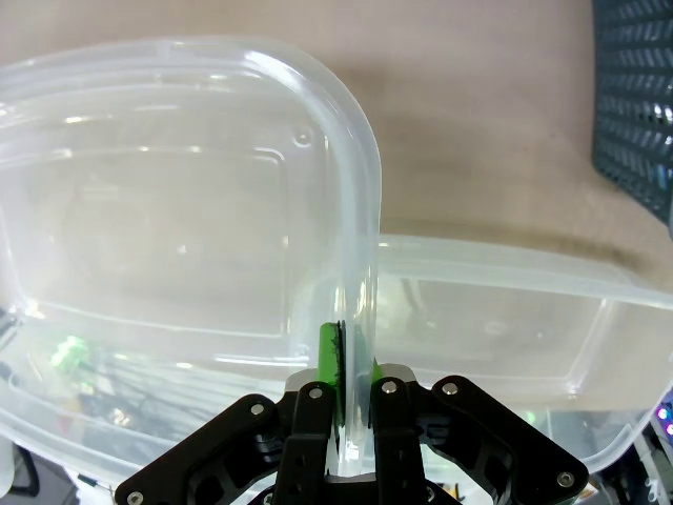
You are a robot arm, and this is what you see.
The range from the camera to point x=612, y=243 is 284 mm.
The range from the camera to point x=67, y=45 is 257 mm.
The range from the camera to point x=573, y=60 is 225 mm.
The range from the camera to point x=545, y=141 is 258 mm.
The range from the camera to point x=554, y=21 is 214 mm.
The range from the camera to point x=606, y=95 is 217 mm.
